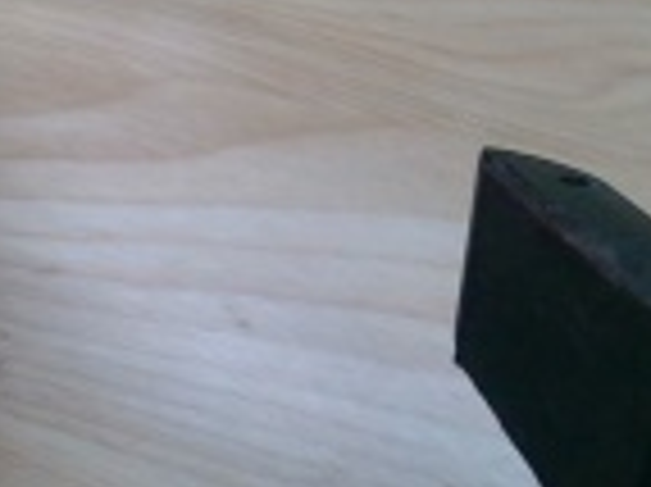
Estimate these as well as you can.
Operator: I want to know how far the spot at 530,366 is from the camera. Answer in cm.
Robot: 9.8
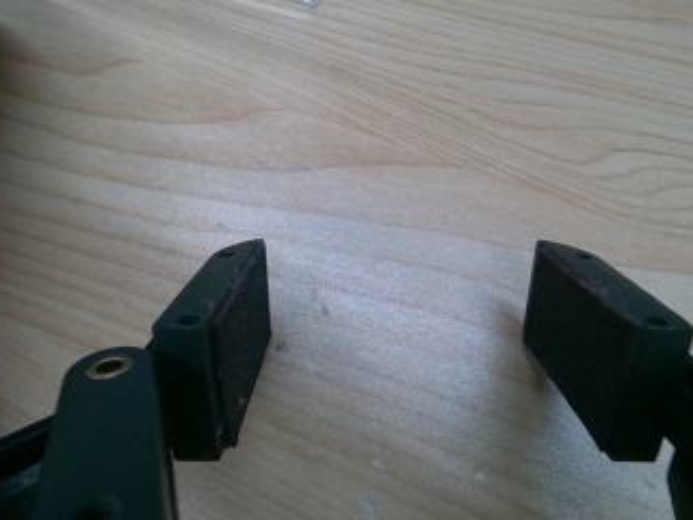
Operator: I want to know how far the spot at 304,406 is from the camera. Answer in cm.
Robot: 10.2
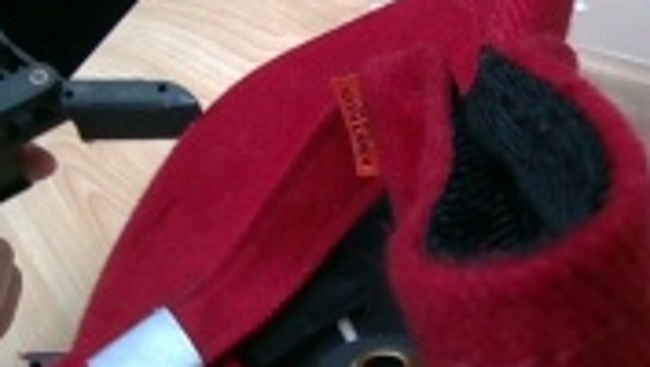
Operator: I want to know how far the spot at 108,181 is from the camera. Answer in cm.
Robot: 45.3
